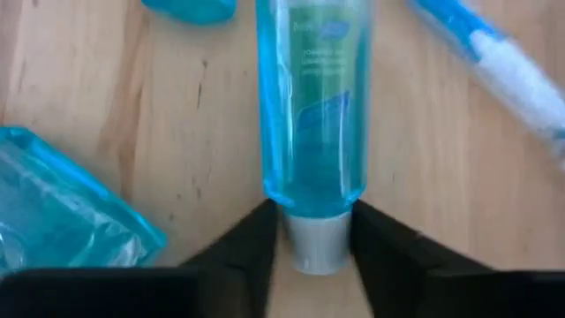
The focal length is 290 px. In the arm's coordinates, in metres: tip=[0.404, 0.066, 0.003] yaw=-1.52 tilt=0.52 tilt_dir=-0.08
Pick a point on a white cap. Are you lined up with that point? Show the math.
White cap: pixel (319, 234)
Where the gripper would land: (311, 208)
Error right in the image ≈ 0.000 m
Error up in the image ≈ -0.008 m
Image right, in the arm's axes = (cos(yaw), sin(yaw)) = (cos(-1.52), sin(-1.52)) = (0.051, -0.999)
Image up, in the arm's axes = (-sin(yaw), cos(yaw)) = (0.999, 0.051)
Move = error right × image right + error up × image up = 0.000 × (0.051, -0.999) + (-0.008) × (0.999, 0.051) = (-0.008, 0.000) m
Goal = tip + move = (0.404, 0.066) + (-0.008, 0.000) = (0.396, 0.066) m
Length of the move = √((-0.008)² + 0.000²) = 0.008 m
Lined up (within 0.02 m)? 0.008 < 0.02, so yes
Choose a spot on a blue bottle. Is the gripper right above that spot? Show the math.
Blue bottle: pixel (312, 31)
Where the gripper would land: (311, 208)
Error right in the image ≈ -0.005 m
Error up in the image ≈ 0.050 m
Image right, in the arm's axes = (cos(yaw), sin(yaw)) = (cos(-1.52), sin(-1.52)) = (0.051, -0.999)
Image up, in the arm's axes = (-sin(yaw), cos(yaw)) = (0.999, 0.051)
Move = error right × image right + error up × image up = -0.005 × (0.051, -0.999) + 0.050 × (0.999, 0.051) = (0.050, 0.008) m
Goal = tip + move = (0.404, 0.066) + (0.050, 0.008) = (0.454, 0.074) m
Length of the move = √(0.050² + 0.008²) = 0.051 m
Lined up (within 0.02 m)? 0.051 ≥ 0.02, so no
